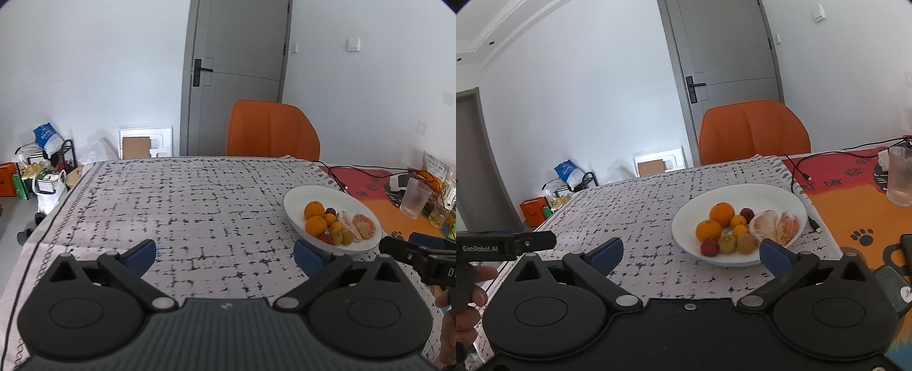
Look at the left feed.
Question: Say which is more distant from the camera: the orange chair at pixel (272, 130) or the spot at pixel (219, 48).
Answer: The spot at pixel (219, 48).

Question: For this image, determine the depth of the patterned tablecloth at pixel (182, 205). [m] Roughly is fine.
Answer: 0.39 m.

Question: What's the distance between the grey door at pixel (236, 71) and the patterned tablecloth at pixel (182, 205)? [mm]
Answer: 1580 mm.

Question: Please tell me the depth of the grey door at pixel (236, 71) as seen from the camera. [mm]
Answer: 1580 mm.

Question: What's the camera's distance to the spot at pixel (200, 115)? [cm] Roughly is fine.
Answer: 171 cm.

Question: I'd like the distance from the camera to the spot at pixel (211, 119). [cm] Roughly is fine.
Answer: 174 cm.

